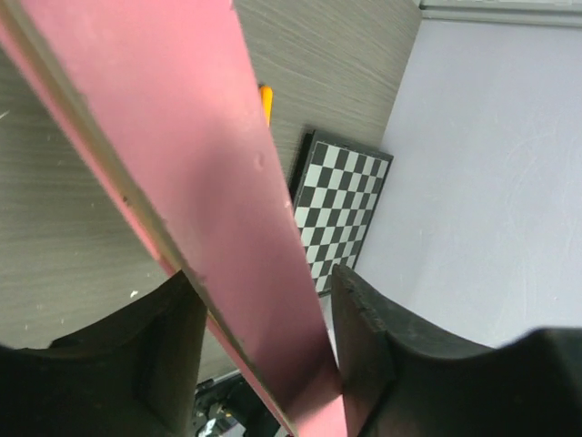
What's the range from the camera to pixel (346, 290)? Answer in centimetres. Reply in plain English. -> Relative to the camera, pixel (346, 290) sits at a depth of 10.9 cm.
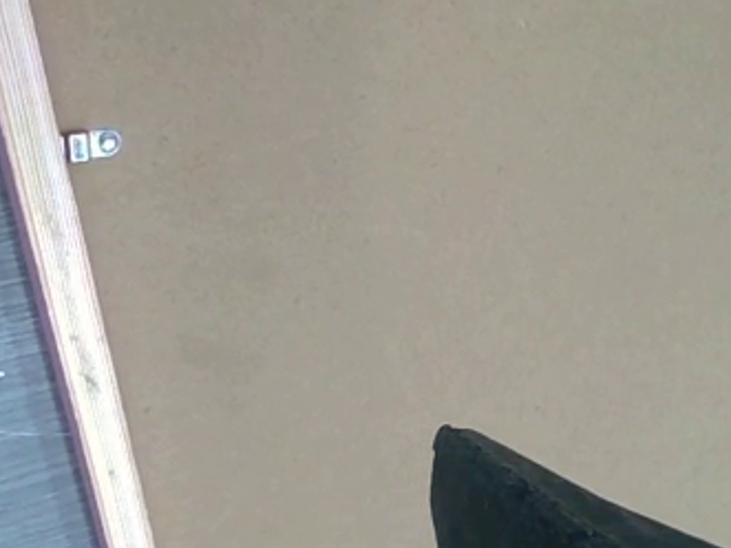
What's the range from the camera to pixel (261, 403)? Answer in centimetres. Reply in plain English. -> Relative to the camera, pixel (261, 403) sits at a depth of 32.4 cm.
